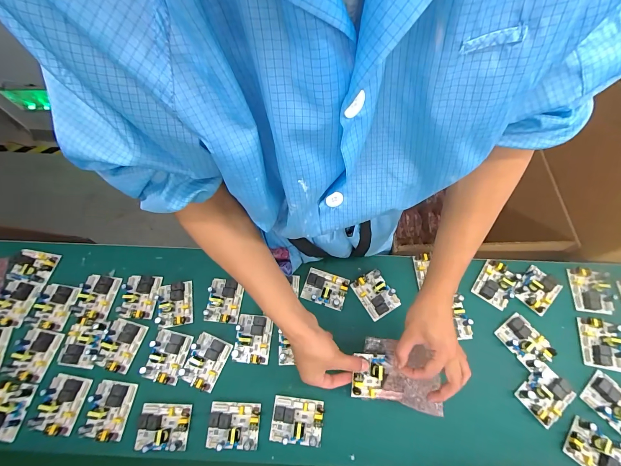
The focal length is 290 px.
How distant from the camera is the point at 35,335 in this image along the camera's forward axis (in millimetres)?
540

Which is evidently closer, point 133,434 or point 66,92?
point 66,92

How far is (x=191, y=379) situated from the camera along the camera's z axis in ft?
1.645

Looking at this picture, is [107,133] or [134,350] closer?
[107,133]

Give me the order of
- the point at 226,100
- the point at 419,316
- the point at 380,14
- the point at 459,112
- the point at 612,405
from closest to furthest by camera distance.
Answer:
the point at 380,14
the point at 226,100
the point at 459,112
the point at 419,316
the point at 612,405

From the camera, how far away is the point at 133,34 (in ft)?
0.545

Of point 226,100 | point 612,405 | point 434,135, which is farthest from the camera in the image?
point 612,405

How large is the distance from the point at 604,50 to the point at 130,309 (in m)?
0.705

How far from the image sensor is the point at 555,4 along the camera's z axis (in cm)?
16.9

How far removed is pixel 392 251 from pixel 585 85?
41.3 cm

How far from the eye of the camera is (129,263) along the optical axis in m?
0.601

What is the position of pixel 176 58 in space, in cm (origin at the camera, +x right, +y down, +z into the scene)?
(-8.2, -10.7, 18.0)

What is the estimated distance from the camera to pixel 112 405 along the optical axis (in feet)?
1.594

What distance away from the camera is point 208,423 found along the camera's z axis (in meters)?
0.472

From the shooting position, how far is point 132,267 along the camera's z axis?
0.595 metres

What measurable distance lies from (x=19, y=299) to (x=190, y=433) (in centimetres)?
43.4

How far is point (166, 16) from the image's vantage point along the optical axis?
16.4 centimetres

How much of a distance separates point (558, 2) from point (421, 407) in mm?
475

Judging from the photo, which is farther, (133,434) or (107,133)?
(133,434)

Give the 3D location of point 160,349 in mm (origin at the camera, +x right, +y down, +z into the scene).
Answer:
(-267, 208, 522)

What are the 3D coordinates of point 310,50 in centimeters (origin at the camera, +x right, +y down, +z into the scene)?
(0.1, -10.6, 17.0)

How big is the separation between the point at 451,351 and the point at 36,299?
0.746m

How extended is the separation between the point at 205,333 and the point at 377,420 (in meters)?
0.340
